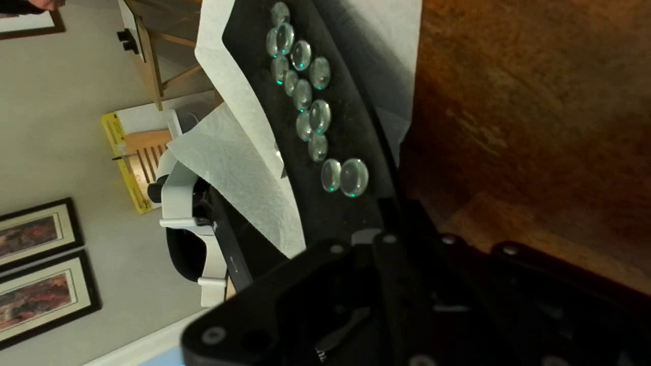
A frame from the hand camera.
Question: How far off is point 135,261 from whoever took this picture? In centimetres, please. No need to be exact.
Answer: 206 centimetres or so.

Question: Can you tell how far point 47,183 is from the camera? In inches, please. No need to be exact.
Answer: It's roughly 86 inches from the lens.

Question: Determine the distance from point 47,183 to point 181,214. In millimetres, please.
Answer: My estimate is 2346 millimetres.

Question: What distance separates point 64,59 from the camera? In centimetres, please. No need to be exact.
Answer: It's roughly 203 centimetres from the lens.

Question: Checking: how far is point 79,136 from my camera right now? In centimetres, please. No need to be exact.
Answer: Roughly 220 centimetres from the viewpoint.

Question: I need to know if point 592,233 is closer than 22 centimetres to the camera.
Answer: yes

